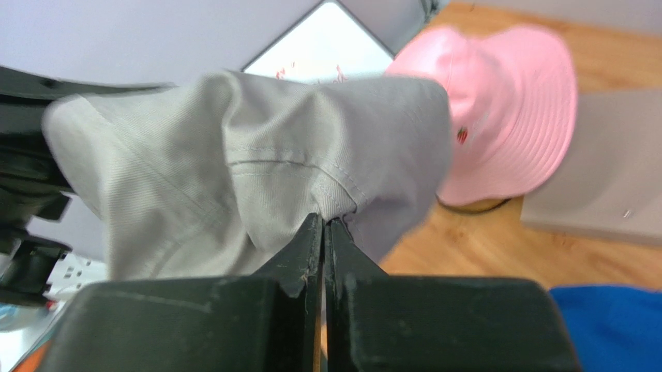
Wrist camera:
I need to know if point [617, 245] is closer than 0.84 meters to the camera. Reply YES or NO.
YES

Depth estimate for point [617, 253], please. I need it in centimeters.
Approximately 39.8 centimeters

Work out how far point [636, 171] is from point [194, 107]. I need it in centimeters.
Approximately 52.4 centimeters

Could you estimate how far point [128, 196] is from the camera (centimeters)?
Approximately 17.5 centimeters

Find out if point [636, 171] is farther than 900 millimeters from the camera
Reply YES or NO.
NO

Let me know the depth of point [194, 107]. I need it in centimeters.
Approximately 17.2 centimeters

